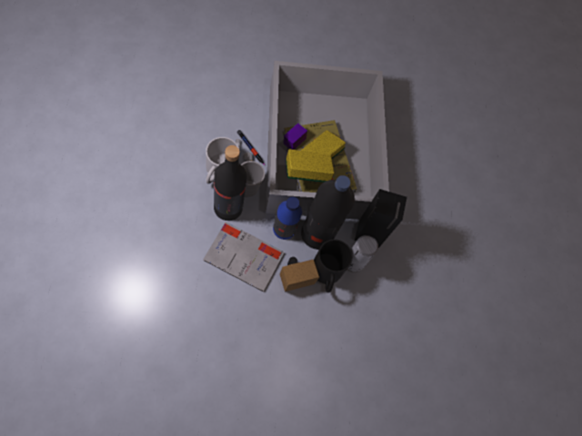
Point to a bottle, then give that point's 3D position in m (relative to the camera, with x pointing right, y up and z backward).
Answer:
(327, 212), at (0.081, 0.013, -1.231)

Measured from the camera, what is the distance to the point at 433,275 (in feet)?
4.793

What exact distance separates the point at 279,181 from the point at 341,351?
0.474m

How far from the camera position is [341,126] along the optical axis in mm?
1596

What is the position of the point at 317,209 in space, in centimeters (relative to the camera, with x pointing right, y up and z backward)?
(6.0, 1.9, -125.5)

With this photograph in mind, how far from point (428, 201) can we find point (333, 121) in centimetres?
34.7

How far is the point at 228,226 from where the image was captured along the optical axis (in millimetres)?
1427

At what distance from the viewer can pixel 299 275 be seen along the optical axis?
4.412ft

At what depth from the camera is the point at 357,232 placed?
145.2cm

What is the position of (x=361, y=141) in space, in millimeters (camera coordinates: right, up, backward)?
(200, 218, -1586)

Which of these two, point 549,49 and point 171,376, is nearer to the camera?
point 171,376

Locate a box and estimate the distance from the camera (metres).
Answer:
[298,275], 1.344 metres

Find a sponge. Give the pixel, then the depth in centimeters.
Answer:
[309,166], 138.7 centimeters

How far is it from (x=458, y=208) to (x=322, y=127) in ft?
1.442

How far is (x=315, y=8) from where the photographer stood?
1.754m

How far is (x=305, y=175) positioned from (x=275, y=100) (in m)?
0.229

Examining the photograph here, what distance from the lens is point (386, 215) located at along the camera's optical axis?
1.291 metres

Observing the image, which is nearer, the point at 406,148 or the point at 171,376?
the point at 171,376

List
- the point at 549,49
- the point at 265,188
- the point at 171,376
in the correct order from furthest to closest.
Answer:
1. the point at 549,49
2. the point at 265,188
3. the point at 171,376

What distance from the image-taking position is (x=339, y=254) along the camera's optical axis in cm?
141.3
